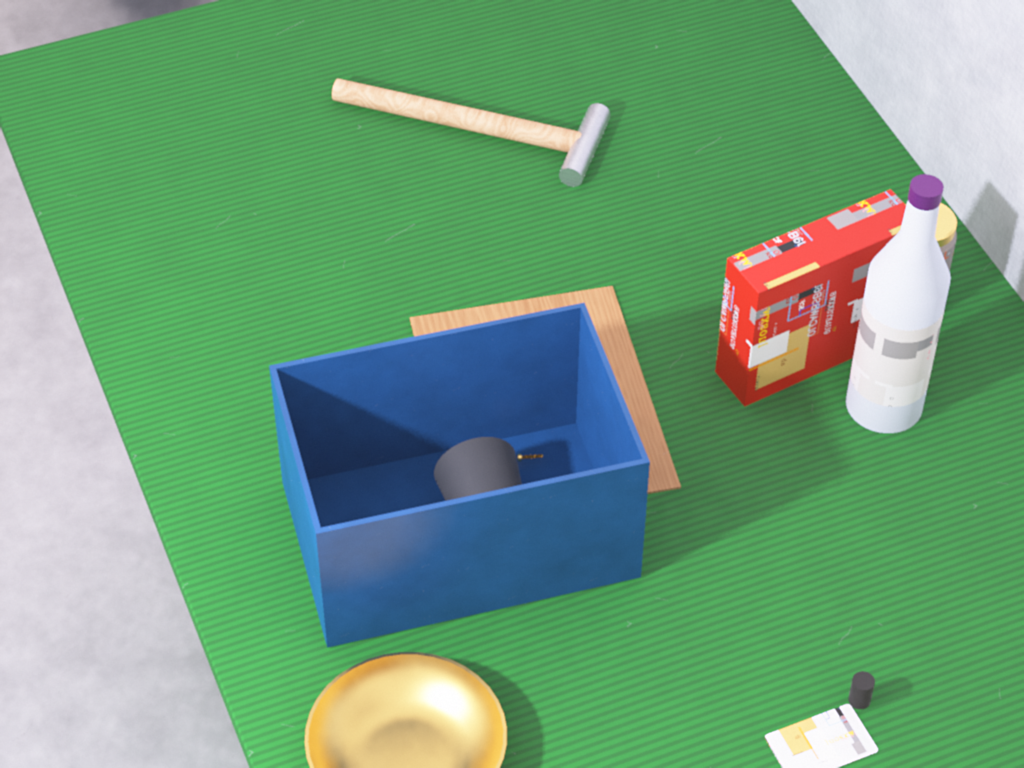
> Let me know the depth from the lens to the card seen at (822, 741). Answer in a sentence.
The z-distance from the camera to the card seen at (822, 741) is 2.00 metres.
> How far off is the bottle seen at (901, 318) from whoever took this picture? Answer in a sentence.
The bottle seen at (901, 318) appears at a camera distance of 2.12 metres.
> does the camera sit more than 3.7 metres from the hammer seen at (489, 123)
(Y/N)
N
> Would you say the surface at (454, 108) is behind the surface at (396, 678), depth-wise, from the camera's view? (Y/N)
Y
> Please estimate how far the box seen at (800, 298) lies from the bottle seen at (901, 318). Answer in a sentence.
The direct distance between the box seen at (800, 298) and the bottle seen at (901, 318) works out to 0.11 metres.
